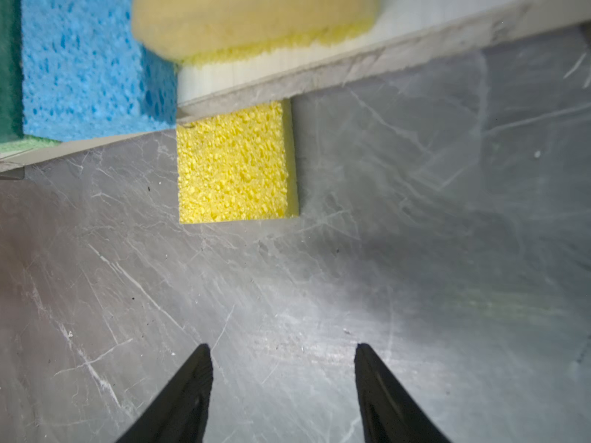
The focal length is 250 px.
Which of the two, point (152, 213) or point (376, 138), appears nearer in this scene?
point (376, 138)

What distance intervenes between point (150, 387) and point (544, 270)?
0.856ft

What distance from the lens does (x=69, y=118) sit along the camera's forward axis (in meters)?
0.09

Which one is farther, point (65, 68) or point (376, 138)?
point (376, 138)

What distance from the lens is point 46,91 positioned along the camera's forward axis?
96 mm

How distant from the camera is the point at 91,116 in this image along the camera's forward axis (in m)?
0.09

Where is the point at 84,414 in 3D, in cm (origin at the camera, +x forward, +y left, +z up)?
(23.3, 20.4, -17.3)

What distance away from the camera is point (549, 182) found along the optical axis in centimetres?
10.9

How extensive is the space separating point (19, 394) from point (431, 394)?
43.0cm

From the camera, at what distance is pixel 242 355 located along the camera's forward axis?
0.545 ft

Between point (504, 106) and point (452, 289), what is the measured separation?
8.0 centimetres

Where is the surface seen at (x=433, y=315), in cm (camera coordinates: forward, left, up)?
(12.6, -6.6, -4.3)

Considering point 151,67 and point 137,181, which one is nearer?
point 151,67

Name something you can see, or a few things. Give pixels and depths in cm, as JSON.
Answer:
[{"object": "bright yellow sponge", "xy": [236, 164], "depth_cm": 14.1}, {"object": "grey tabletop", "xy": [435, 268], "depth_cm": 12.5}]

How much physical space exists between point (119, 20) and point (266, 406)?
196 millimetres

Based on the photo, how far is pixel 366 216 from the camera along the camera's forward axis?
0.440ft

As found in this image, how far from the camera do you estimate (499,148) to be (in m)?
0.11

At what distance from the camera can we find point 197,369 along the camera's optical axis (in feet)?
0.26
